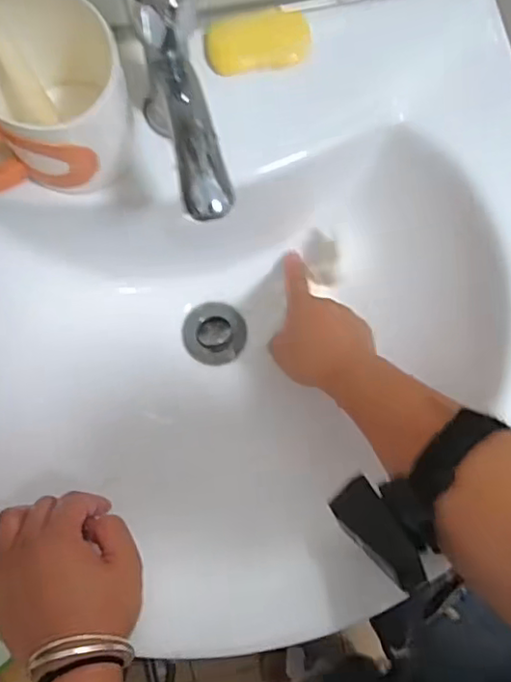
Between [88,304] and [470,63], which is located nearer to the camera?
[470,63]

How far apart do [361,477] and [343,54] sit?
304mm

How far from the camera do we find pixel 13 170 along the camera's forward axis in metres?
0.374

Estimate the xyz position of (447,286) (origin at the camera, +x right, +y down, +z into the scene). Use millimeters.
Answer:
(152, -43, 476)

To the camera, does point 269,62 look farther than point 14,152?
Yes

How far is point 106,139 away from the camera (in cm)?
36.7

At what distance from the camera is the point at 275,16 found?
0.430 meters

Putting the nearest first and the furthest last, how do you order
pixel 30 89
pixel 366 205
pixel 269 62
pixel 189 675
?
pixel 30 89 → pixel 269 62 → pixel 366 205 → pixel 189 675

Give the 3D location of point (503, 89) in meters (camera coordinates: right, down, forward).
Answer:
(0.180, -0.182, 0.443)

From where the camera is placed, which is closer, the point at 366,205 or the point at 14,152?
the point at 14,152

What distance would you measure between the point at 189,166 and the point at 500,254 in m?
0.249

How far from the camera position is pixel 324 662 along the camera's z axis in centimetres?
105.7

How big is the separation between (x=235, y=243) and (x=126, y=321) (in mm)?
122

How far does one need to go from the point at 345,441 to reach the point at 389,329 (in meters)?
0.140

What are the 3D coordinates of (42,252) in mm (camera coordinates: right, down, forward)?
(-171, -71, 477)

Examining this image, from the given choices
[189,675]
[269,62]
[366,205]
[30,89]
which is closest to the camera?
[30,89]

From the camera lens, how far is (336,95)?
17.93 inches

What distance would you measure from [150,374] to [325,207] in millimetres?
217

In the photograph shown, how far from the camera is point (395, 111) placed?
0.458m

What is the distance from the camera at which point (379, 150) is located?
0.478 meters

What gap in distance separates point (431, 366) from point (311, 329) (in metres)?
0.107

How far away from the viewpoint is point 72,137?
1.169 feet

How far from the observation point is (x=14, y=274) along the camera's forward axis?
0.467 metres
